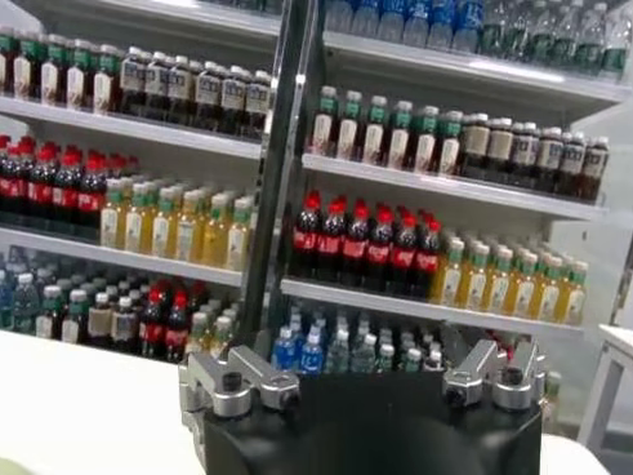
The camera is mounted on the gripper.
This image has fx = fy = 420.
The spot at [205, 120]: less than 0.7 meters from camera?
no
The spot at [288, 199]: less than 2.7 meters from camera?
yes
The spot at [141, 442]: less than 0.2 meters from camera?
no
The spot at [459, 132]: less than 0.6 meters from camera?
no
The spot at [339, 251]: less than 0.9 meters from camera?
no
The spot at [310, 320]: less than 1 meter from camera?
no
